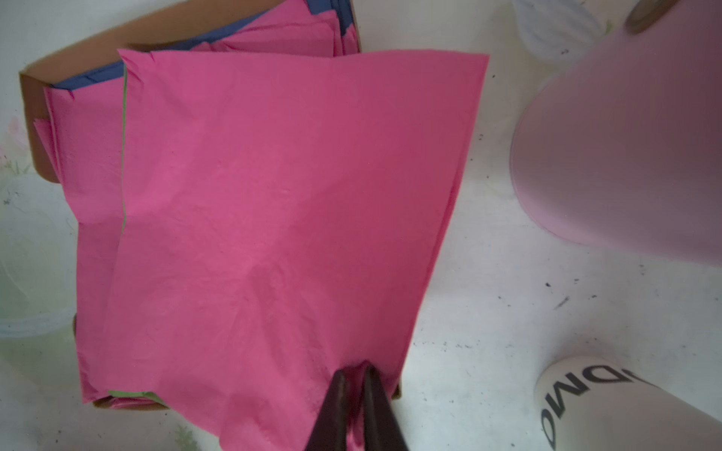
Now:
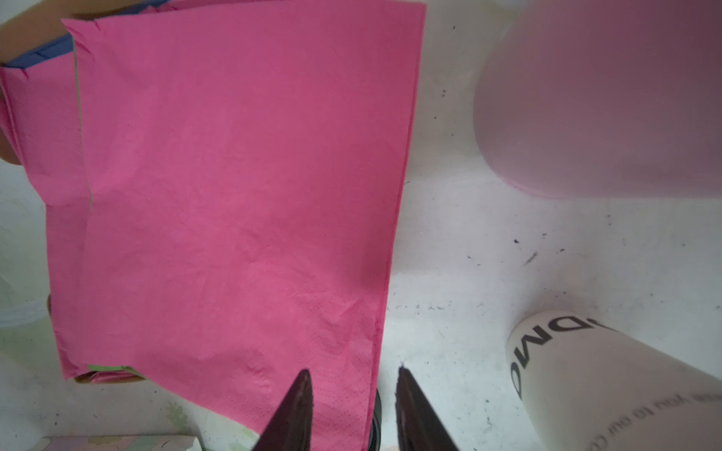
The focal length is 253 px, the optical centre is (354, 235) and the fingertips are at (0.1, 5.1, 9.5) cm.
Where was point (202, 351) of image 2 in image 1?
[227, 385]
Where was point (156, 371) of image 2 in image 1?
[179, 401]
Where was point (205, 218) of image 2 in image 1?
[244, 249]
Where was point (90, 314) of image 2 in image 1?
[117, 337]
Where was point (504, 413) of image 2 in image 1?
out of view
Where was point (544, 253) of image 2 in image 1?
[576, 298]
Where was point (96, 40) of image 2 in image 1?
[148, 69]
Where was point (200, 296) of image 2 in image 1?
[231, 324]
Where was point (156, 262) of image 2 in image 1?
[189, 289]
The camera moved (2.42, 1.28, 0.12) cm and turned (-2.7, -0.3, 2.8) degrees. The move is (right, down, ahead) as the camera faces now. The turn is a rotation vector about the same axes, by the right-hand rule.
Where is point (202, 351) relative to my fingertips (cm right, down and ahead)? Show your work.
In image 1: (227, 385)
Lens distortion: small
Without the rotation = (227, 385) rotated by (2.7, 0.3, -2.8) degrees = (239, 375)
Disparity in x = 239 − 202 = 37 px
Pixels from centre = 239 − 354 = -115 px
Depth = (focal length × move right − pixels from centre × move ahead) ÷ disparity = (253 × 2.42 − (-115) × 0.12) ÷ 37 = (612.26 − (-13.8)) ÷ 37 = 626.06 ÷ 37 = 16.9 cm
Right of the camera ≈ -10.2 cm
Down from the camera ≈ 7.3 cm
Offset = (right, down, depth) − fingertips = (-10.2, 7.3, 16.9) − (0.1, 5.1, 9.5) = (-10.3, 2.2, 7.4) cm
Would the fingertips close on that exact spot? no
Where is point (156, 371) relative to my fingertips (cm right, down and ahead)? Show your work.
In image 1: (179, 401)
Lens distortion: small
Without the rotation = (179, 401) rotated by (2.7, 0.3, -2.8) degrees = (194, 392)
Disparity in x = 194 − 156 = 38 px
Pixels from centre = 194 − 354 = -160 px
Depth = (focal length × move right − pixels from centre × move ahead) ÷ disparity = (253 × 2.42 − (-160) × 0.12) ÷ 38 = (612.26 − (-19.2)) ÷ 38 = 631.46 ÷ 38 = 16.6 cm
Right of the camera ≈ -13.0 cm
Down from the camera ≈ 8.4 cm
Offset = (right, down, depth) − fingertips = (-13.0, 8.4, 16.6) − (0.1, 5.1, 9.5) = (-13.1, 3.3, 7.1) cm
Would the fingertips close on that exact spot? no
